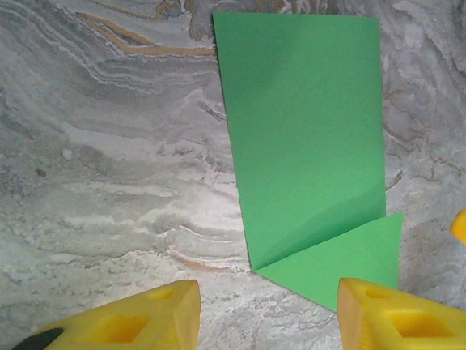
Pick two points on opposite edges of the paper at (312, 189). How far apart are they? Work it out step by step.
Actual size ≈ 14.3 cm
Edge pixels: (295, 15), (324, 305)
Size in pixels = sqrt((324 - 295)^2 + (305 - 15)^2) = 291 px
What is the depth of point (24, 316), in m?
0.088
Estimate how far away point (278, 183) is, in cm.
14.1
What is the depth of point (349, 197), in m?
0.174
